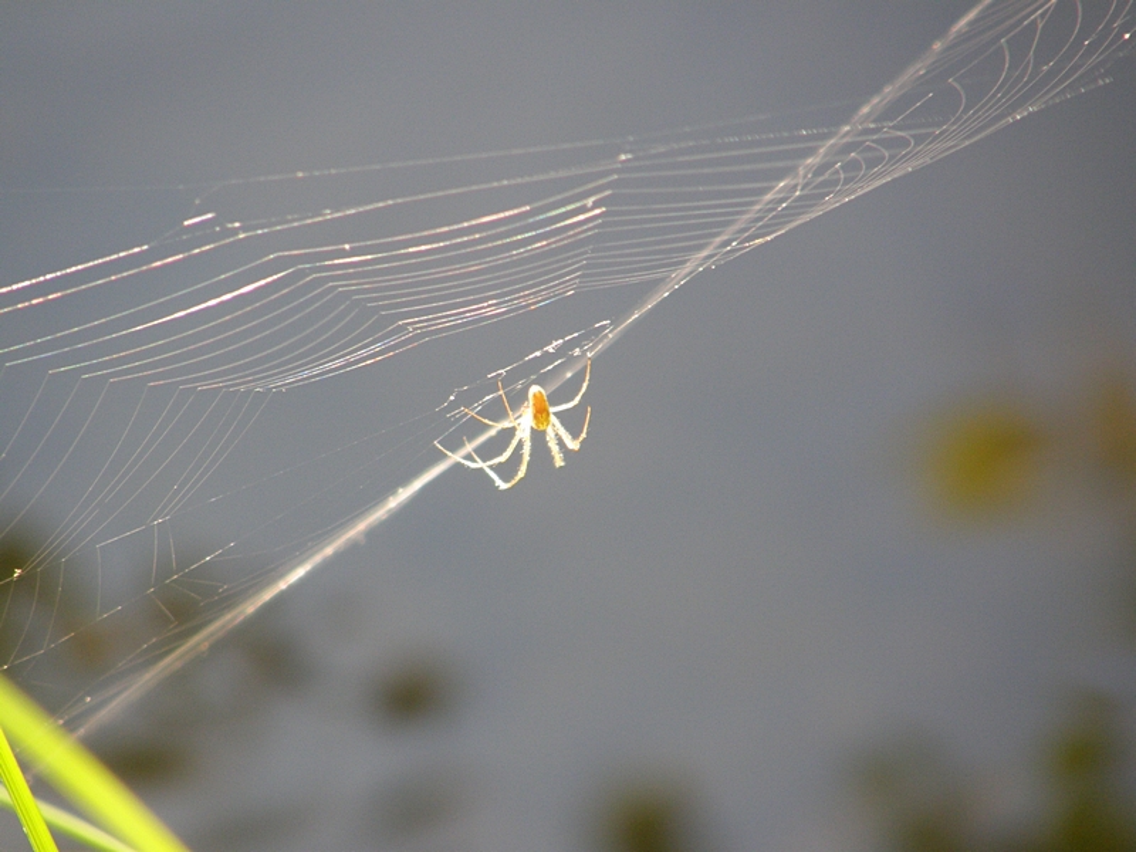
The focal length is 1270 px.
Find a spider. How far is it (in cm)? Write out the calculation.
Pixel: (524, 432)
Edges: (466, 466), (591, 372)
Span in the image = √((591 - 466)² + (466 - 372)²) = 156 px
Actual span ≈ 1.9 cm
Depth = focal length × actual span / span in the image = 1270 × 1.9 / 156 = 15.5 cm
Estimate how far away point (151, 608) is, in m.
0.145
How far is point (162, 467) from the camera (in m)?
0.141
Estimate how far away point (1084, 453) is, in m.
0.187
